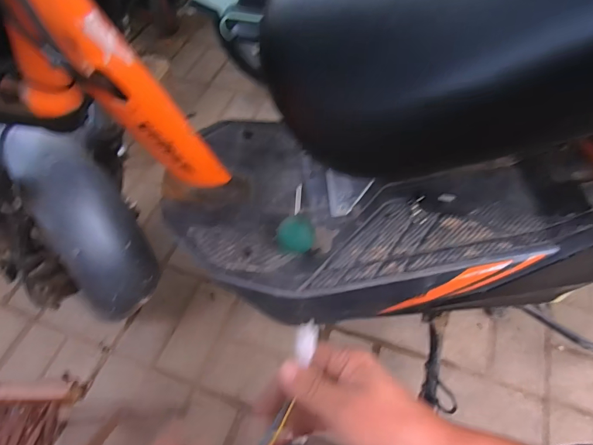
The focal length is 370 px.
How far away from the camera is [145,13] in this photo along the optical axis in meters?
1.208

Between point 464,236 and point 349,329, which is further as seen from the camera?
point 349,329

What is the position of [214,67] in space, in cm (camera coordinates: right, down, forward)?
(-27.2, -51.3, 122.2)

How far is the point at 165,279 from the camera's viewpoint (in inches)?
31.75

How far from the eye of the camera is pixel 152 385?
0.702 meters

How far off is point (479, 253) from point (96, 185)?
521mm

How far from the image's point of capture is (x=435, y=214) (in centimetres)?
45.9

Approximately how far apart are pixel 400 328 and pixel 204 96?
3.019 ft

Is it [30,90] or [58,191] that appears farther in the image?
[58,191]

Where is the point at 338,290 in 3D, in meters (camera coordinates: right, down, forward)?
(0.051, 0.083, 0.454)

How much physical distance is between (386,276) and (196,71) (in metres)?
1.044

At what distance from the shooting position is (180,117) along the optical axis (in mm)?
410

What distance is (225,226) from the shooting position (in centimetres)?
47.4

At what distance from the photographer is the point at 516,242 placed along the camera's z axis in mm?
429

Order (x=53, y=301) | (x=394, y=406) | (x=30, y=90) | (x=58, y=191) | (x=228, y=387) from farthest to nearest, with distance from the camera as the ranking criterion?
1. (x=228, y=387)
2. (x=53, y=301)
3. (x=58, y=191)
4. (x=30, y=90)
5. (x=394, y=406)

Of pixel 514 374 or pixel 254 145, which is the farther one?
pixel 514 374

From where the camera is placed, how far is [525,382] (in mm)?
658

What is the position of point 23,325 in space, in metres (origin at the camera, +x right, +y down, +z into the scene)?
(-0.584, 0.220, 0.791)

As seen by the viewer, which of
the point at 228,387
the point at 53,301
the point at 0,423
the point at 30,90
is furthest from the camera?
the point at 228,387

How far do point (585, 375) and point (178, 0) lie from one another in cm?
151.3

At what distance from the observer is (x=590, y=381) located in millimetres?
648

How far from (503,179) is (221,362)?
0.587 m

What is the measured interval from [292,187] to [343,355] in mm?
308
